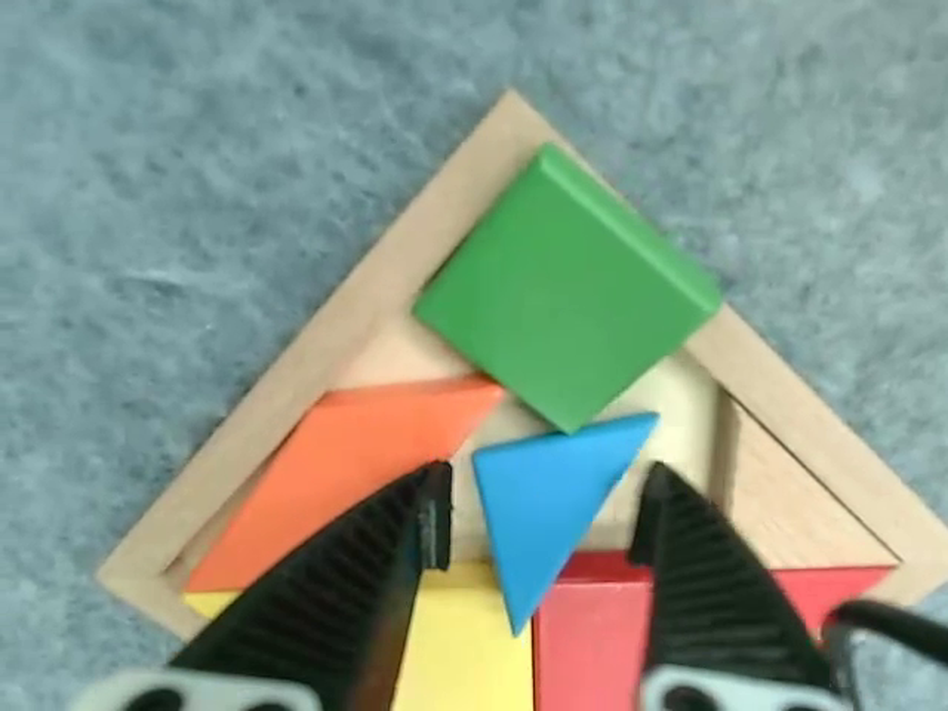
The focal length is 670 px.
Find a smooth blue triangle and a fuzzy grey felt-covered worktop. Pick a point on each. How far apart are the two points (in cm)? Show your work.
Smooth blue triangle: at (551, 504), depth ≈ 12.2 cm
Fuzzy grey felt-covered worktop: at (178, 148), depth ≈ 10.9 cm
Offset across the image ≈ 8.7 cm
Depth offset = 12.2 - 10.9 = 1.3 cm
Straight-line distance = sqrt(offset across the image^2 + depth offset^2) = sqrt(8.7^2 + 1.3^2) = 8.8 cm
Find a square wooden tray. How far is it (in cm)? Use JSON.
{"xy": [342, 319], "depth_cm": 11.2}
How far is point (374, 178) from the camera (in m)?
0.11
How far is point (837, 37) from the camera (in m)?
0.10
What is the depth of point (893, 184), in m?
0.11
